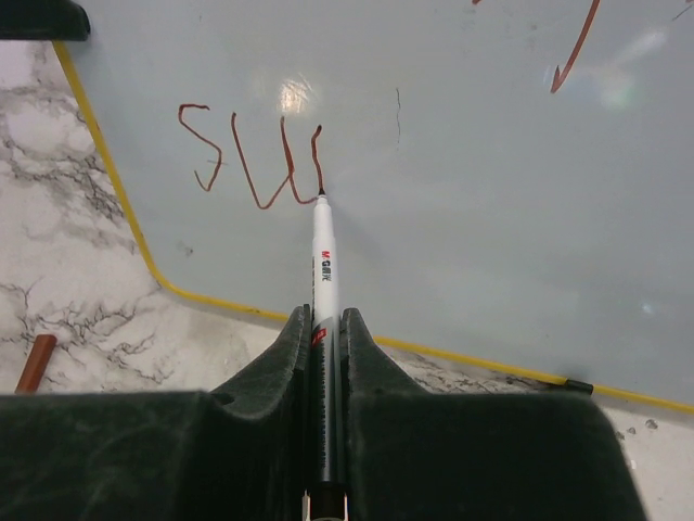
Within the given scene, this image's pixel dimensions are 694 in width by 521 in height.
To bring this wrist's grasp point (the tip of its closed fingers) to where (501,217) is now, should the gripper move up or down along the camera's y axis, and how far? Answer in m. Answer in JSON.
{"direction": "up", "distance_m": 0.040}

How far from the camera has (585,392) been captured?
232 millimetres

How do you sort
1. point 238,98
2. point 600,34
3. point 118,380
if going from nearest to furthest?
point 600,34, point 238,98, point 118,380

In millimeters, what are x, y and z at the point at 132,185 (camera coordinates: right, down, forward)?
(-119, -43, 231)

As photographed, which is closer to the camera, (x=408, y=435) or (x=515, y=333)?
(x=408, y=435)

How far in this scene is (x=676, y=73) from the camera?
0.443 feet

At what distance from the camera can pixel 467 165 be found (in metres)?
0.174

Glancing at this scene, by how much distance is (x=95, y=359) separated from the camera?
294mm

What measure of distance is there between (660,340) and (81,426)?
244 millimetres

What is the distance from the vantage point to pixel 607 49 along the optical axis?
136 mm

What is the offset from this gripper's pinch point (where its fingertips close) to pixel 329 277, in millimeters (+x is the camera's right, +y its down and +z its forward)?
(-2, -15, 4)

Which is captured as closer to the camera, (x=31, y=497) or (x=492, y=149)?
(x=31, y=497)

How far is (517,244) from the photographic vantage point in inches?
7.52

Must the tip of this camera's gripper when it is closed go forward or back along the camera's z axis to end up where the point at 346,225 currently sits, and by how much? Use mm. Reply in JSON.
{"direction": "forward", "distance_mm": 61}

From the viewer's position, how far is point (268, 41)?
163mm

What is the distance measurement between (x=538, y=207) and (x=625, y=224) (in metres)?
0.035

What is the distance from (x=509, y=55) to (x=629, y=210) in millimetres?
79

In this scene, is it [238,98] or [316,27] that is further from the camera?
[238,98]

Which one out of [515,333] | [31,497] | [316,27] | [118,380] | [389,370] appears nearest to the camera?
[31,497]

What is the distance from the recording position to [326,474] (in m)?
0.089

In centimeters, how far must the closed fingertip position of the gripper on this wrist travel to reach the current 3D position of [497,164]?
9.0

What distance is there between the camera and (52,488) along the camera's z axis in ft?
0.099

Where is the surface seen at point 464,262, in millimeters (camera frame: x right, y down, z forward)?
(55, -1, 205)

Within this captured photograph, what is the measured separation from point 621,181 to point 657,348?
0.326 ft

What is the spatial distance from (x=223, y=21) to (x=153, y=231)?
0.134 metres

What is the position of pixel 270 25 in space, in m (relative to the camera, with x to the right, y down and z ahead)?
(-0.030, -0.090, 0.159)

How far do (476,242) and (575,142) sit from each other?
5.9 centimetres
